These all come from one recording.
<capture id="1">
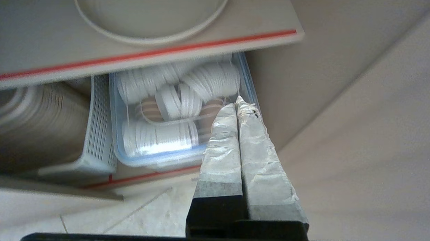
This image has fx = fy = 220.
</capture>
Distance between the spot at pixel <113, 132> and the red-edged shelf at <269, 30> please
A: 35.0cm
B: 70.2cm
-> A
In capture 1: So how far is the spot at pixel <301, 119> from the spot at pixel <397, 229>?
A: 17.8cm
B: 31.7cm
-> A
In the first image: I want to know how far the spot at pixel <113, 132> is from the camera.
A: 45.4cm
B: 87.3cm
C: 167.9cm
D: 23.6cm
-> A
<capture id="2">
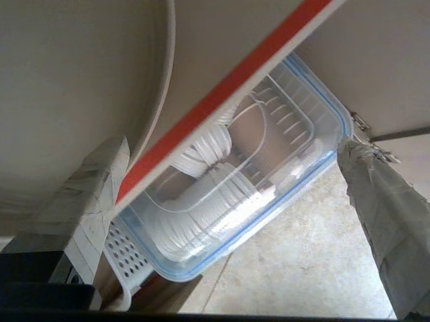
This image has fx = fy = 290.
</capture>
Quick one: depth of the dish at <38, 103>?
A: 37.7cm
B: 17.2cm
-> B
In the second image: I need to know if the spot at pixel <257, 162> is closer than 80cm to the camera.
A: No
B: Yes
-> B
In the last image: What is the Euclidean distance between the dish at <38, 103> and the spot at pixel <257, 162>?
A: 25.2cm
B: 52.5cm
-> A
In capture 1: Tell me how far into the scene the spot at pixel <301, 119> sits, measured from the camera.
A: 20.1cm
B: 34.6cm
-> B
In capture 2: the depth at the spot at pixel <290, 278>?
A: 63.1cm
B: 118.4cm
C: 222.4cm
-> A
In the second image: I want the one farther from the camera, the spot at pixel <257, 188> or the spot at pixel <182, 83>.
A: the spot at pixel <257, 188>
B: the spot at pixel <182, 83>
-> A
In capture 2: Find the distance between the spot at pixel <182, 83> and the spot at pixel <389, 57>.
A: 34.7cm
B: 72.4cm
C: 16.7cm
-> C
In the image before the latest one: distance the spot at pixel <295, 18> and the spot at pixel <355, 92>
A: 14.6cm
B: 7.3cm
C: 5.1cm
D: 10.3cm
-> A
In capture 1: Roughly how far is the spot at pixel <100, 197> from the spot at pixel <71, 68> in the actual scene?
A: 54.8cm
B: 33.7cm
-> B
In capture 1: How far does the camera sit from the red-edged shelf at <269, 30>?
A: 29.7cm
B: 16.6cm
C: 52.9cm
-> A
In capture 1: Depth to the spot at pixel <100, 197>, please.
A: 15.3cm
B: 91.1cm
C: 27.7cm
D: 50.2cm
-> D
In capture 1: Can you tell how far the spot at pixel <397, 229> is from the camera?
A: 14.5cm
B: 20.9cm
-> B
